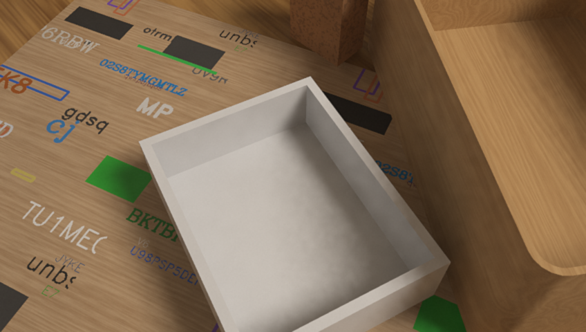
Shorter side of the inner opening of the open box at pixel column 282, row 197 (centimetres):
8.9 cm
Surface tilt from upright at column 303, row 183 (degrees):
90 degrees
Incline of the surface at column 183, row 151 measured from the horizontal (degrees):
90 degrees
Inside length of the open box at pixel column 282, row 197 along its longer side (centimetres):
11.7 cm
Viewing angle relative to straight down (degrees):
36 degrees
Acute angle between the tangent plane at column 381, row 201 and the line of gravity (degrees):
0 degrees
